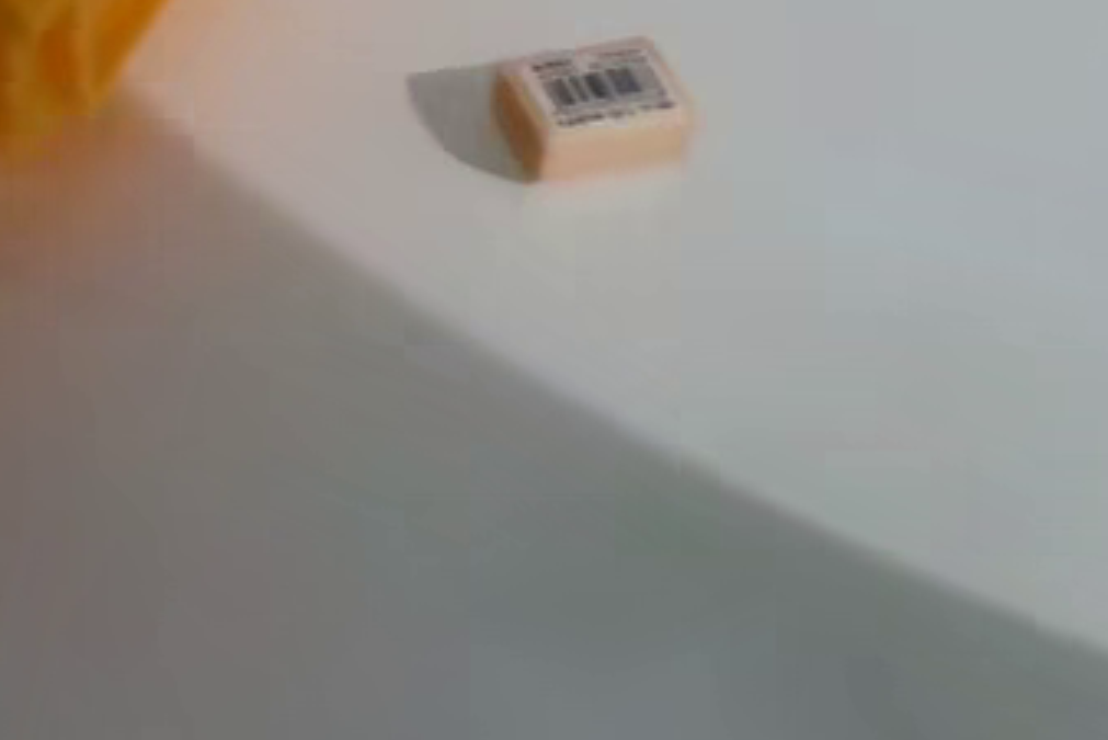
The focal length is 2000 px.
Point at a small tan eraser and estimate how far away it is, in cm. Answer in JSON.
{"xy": [583, 110], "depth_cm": 35.9}
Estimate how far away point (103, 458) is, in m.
0.311
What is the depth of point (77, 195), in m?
0.340
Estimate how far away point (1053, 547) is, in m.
0.341
